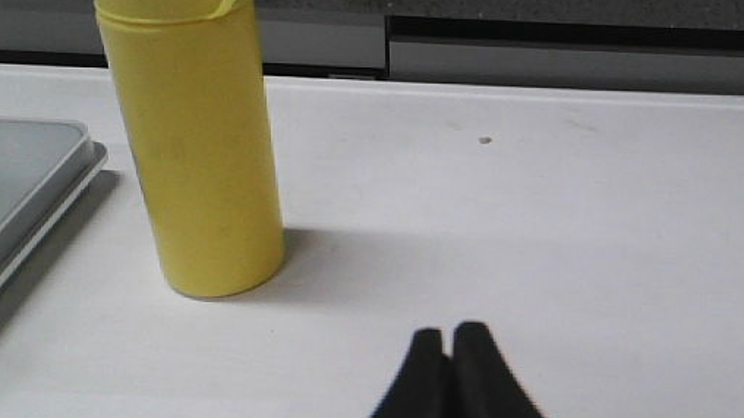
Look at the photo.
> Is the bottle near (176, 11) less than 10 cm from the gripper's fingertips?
Nope
